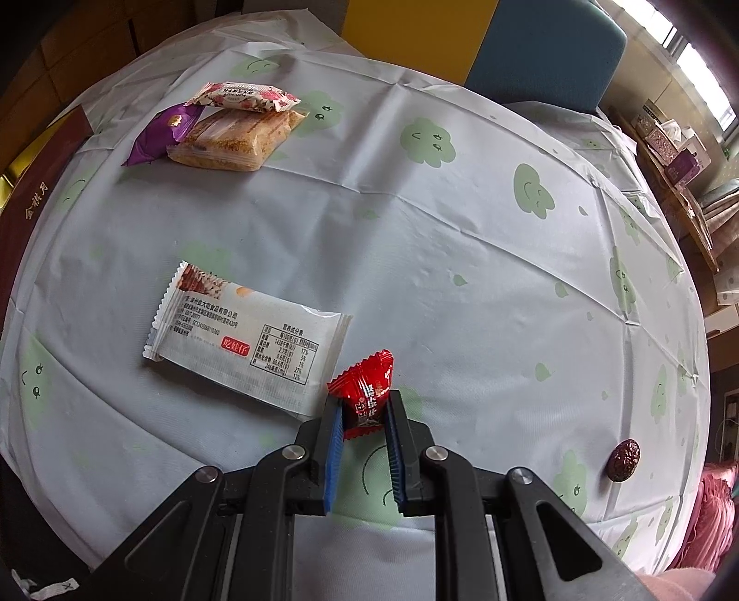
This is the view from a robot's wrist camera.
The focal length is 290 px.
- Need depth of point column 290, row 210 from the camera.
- about 14.4 cm
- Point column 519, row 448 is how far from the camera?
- about 12.2 cm
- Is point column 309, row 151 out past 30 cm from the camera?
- no
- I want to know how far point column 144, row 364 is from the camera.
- about 10.7 cm
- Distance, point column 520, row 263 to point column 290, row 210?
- about 14.3 cm
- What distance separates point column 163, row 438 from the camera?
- about 9.8 cm
